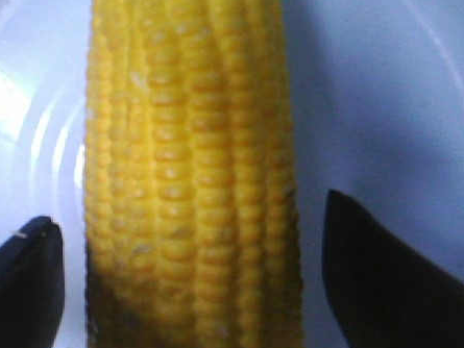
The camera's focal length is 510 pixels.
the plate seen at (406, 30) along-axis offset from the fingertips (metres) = 0.048
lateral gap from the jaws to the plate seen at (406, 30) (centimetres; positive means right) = 5.9
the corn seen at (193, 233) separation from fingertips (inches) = 0.7
